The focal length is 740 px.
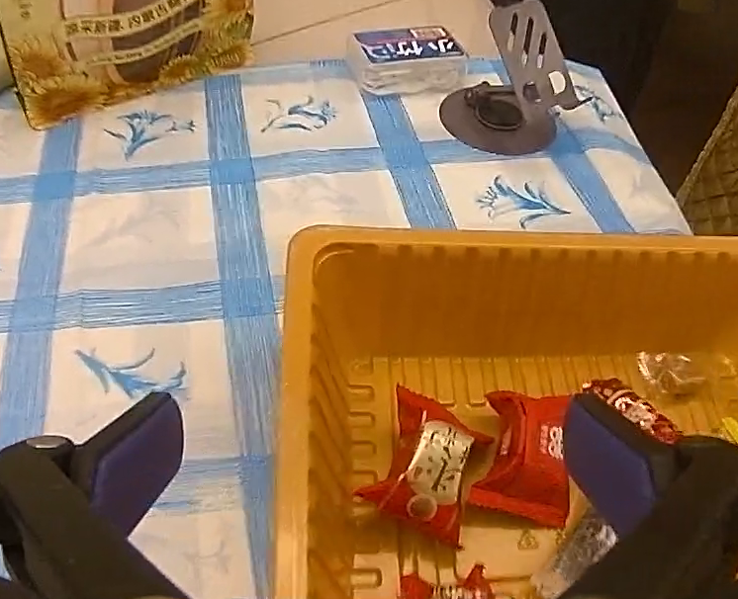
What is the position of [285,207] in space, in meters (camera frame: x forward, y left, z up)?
(0.453, 0.052, 0.057)

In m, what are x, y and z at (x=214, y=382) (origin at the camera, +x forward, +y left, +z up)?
(0.363, 0.077, -0.042)

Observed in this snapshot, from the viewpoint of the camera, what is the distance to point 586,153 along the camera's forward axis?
1.681ft

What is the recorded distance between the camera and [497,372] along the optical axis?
0.377 metres

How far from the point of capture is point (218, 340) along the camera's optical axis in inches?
14.99

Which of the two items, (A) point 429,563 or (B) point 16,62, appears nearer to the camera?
(A) point 429,563

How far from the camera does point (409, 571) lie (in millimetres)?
303

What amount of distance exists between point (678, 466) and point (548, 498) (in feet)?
0.756

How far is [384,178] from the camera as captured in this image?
18.84 inches

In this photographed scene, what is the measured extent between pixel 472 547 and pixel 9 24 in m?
0.417

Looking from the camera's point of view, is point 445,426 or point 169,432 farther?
point 445,426

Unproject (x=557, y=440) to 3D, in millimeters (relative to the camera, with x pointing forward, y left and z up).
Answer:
(322, -84, -64)

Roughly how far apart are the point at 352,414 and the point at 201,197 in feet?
0.607

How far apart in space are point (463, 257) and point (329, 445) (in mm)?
111

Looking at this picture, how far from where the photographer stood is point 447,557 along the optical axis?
1.011 ft

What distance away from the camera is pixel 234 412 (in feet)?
1.155

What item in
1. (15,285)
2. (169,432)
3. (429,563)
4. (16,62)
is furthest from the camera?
(16,62)

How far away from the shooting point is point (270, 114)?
1.705 feet

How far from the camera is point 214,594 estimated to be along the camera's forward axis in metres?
0.289

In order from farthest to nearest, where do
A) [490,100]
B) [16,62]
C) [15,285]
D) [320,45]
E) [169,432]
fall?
[320,45] → [490,100] → [16,62] → [15,285] → [169,432]

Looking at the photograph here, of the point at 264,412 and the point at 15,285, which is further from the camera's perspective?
the point at 15,285

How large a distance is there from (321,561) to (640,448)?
17.2cm
